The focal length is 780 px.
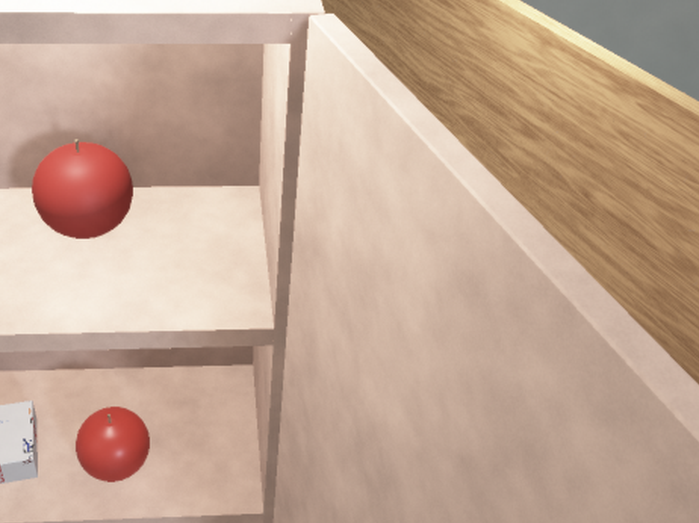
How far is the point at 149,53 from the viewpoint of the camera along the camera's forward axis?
23.08 inches

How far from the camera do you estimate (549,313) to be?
0.26 m

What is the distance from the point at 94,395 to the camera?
77.2 cm

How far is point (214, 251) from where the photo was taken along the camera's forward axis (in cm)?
60.7

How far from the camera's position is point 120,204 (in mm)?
579

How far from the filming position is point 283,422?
1.983ft

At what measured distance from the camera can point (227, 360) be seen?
0.82 m
